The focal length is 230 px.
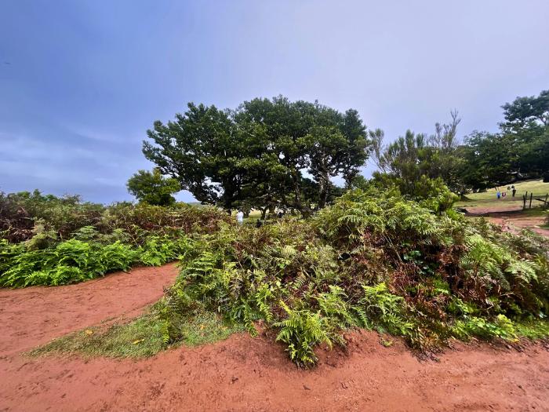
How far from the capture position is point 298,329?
262 centimetres

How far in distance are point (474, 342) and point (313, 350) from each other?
6.41ft

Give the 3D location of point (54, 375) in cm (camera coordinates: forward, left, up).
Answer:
(226, 215, -165)

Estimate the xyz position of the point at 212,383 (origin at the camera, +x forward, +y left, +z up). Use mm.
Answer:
(2168, 575, -1657)

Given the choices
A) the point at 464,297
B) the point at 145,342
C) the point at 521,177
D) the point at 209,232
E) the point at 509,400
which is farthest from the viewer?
the point at 521,177

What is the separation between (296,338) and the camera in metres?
2.62

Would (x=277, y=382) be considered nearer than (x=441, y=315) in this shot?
Yes

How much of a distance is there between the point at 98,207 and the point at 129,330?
736 cm

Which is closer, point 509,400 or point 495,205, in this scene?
point 509,400

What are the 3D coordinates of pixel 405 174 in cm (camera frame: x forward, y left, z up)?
(1374, -774, 186)

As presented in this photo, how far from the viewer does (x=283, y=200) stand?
20141 millimetres

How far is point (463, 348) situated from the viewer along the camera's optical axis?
2.67 metres

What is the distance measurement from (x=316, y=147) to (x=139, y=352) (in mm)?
18573

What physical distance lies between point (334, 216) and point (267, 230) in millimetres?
1365

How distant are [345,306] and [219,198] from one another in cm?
1967

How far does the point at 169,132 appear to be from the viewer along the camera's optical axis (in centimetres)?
2012

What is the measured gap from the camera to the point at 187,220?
8.58 meters

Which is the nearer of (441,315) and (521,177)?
(441,315)

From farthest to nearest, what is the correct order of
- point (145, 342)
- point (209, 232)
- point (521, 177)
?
point (521, 177), point (209, 232), point (145, 342)

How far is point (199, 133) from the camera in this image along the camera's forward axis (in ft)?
66.3

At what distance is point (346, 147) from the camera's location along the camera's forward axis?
19719 millimetres

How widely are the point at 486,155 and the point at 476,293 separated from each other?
21202 millimetres

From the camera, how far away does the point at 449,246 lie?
12.1 ft
